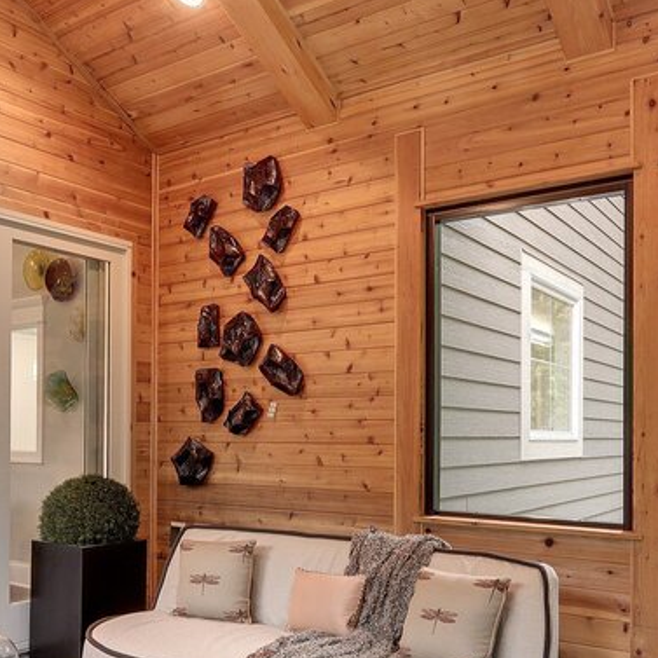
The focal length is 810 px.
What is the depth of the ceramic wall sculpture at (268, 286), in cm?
469.5
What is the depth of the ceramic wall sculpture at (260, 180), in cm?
470.7
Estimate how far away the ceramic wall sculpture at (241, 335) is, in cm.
479.7
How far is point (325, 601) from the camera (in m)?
3.350
